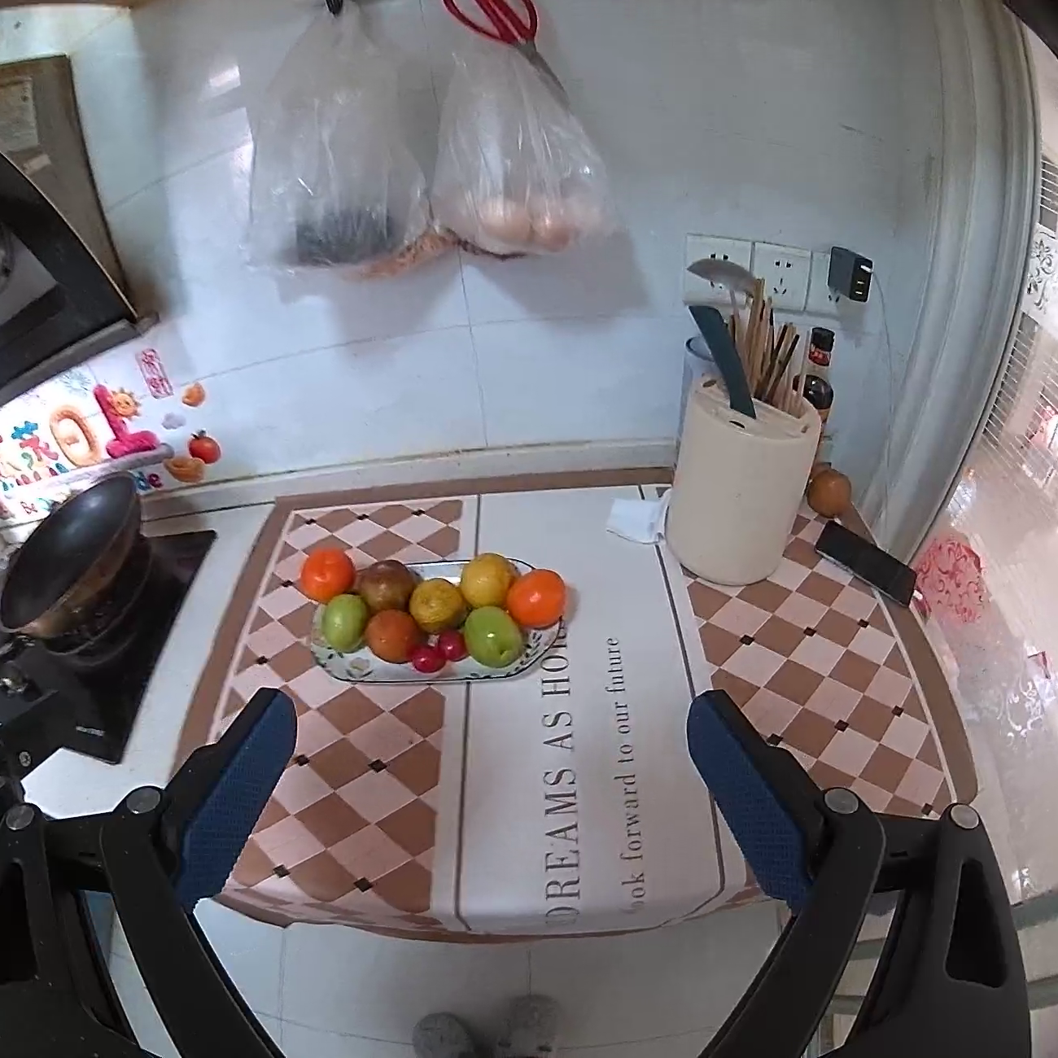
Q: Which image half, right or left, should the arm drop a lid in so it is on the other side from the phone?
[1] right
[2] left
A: [2]
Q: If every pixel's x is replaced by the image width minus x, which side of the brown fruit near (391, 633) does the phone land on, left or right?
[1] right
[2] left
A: [2]
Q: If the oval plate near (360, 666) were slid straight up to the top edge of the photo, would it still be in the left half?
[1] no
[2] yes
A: [2]
